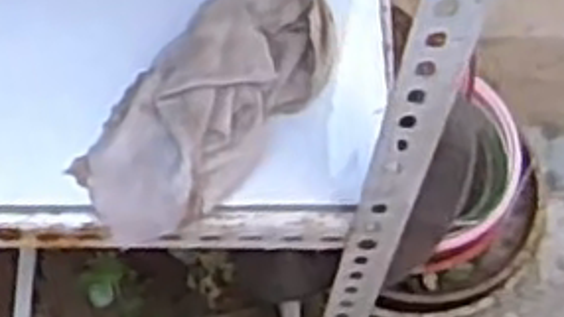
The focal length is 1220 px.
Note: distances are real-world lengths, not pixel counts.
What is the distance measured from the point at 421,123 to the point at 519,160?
1.430ft

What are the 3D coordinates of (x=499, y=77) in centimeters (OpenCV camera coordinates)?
(20.1, -7.5, 113.7)

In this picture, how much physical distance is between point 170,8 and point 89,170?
0.13 metres

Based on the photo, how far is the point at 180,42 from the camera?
742 mm

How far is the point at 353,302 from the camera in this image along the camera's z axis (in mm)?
819

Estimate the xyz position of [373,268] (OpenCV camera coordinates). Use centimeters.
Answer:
(5.8, 7.0, 77.4)

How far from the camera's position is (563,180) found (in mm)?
1127

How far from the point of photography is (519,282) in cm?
108.6

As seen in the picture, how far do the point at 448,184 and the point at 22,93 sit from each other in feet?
1.00

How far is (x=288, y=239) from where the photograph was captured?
0.74 meters

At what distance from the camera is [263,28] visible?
0.75m

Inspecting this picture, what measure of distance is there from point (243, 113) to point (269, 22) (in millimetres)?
76

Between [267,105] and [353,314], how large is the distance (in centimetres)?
19.2

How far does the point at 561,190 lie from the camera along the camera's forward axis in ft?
3.69

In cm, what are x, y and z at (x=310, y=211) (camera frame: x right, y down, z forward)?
(1.7, 3.2, 72.5)

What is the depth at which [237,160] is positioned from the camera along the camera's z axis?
2.318ft

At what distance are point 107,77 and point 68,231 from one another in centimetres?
10.2

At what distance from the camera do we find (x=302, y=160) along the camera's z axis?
72.8 centimetres
